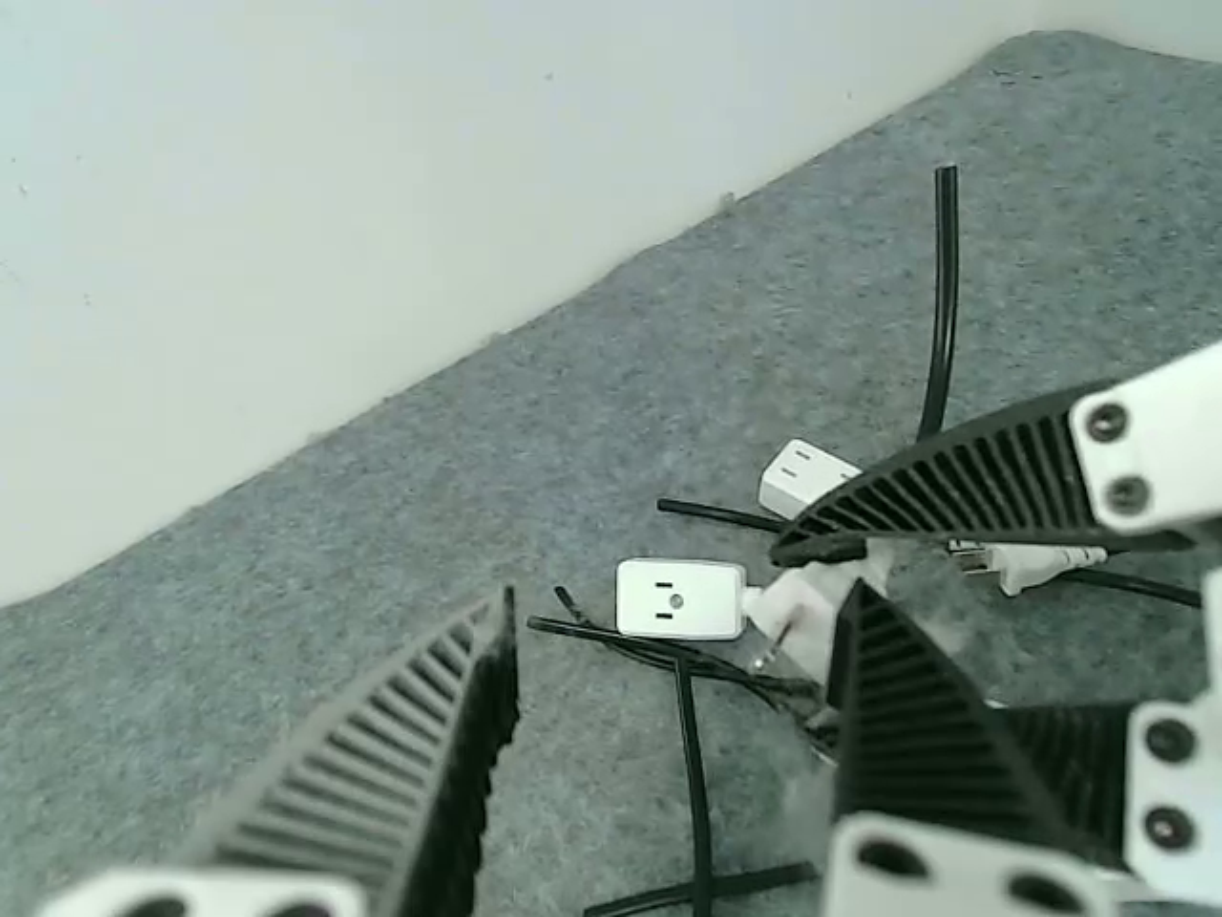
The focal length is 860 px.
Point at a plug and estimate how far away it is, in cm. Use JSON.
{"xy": [804, 472], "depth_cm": 36.6}
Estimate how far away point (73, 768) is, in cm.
36.5
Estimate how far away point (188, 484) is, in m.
0.473
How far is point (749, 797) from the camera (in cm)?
29.5
